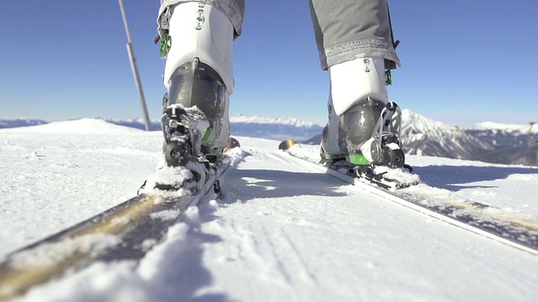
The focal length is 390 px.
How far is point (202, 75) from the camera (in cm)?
104.0
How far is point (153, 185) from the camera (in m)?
0.804
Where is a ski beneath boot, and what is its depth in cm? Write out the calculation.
Position in the image: (438, 208)
Edges: (279, 148), (536, 241)
Apparent span = sqrt((536 - 279)^2 + (241 - 148)^2) = 273 px
Real span: about 55.0 cm
Depth = focal length * real span / apparent span = 390 * 55.0 / 273 = 78.6 cm
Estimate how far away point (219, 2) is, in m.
1.113
